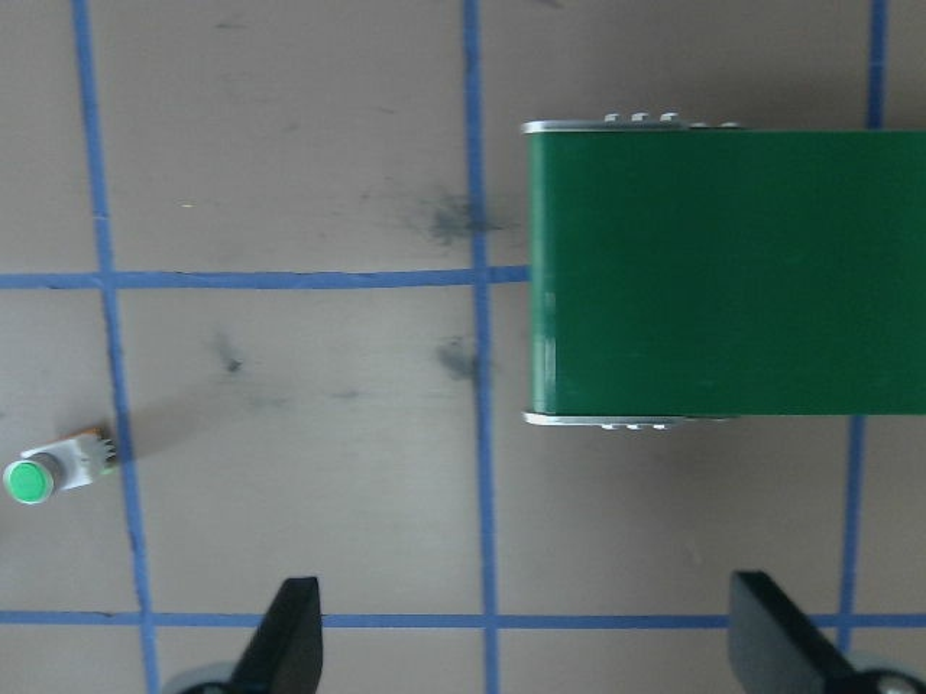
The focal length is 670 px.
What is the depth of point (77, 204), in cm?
42.4
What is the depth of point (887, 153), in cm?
34.0
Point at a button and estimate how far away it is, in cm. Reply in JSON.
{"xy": [57, 469], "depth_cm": 40.1}
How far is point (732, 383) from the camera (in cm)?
35.6
